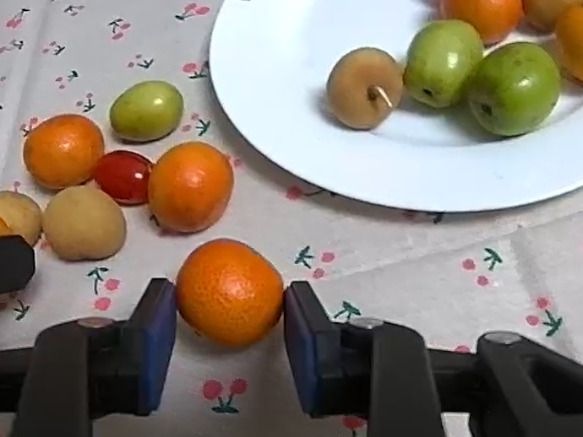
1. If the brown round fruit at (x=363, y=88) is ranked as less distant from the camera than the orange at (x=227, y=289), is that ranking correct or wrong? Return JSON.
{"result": "wrong"}
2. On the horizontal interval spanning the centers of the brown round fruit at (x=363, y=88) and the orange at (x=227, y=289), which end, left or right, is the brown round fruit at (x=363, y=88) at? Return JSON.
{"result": "right"}
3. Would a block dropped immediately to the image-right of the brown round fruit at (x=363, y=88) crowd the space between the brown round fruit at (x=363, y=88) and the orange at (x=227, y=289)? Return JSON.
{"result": "no"}
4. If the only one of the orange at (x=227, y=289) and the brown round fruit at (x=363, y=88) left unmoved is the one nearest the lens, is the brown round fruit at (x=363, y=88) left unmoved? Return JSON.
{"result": "no"}
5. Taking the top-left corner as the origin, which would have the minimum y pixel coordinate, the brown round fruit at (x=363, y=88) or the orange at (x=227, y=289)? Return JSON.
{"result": "the brown round fruit"}
